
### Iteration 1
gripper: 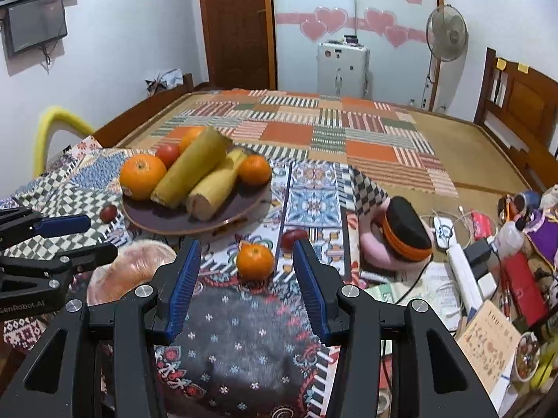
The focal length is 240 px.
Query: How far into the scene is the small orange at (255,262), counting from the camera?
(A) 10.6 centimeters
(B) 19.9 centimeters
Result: B

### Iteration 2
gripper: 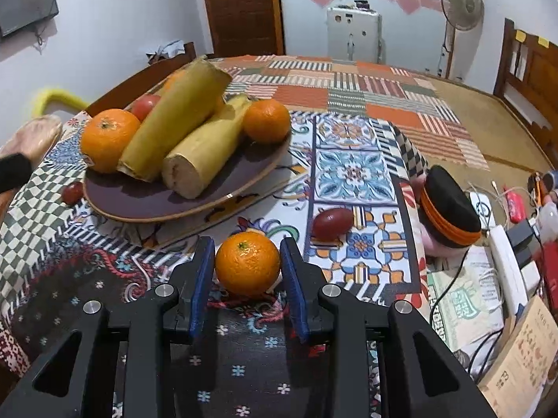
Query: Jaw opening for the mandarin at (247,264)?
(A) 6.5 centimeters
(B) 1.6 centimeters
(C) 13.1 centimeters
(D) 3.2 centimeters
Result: D
